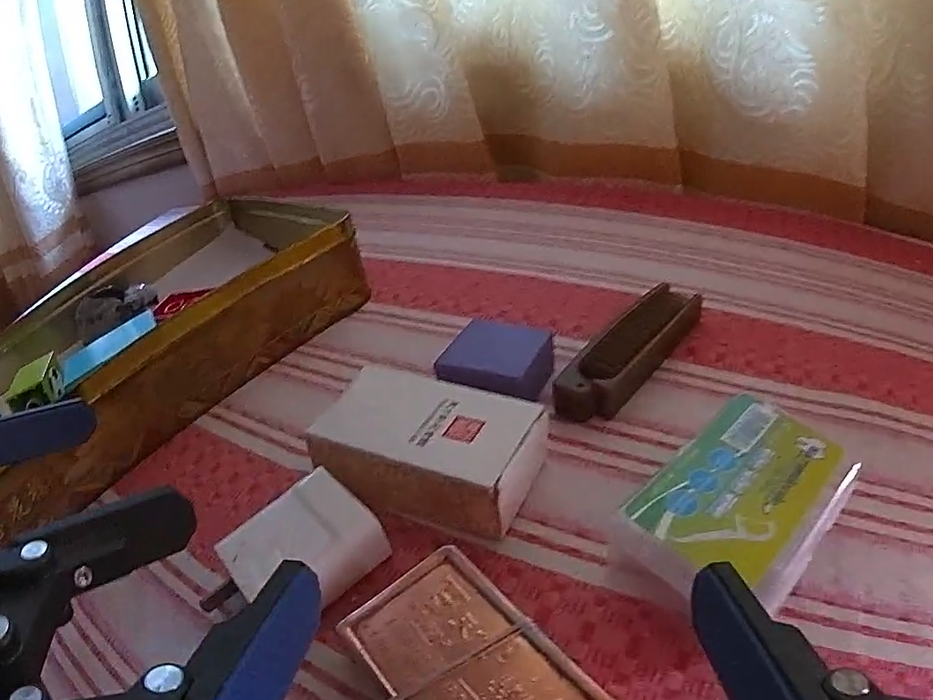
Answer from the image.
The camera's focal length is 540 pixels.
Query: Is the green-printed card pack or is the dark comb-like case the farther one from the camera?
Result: The dark comb-like case.
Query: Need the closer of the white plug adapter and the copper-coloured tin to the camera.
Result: The copper-coloured tin.
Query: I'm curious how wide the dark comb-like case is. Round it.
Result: 3 cm.
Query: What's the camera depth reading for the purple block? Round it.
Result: 21 cm.
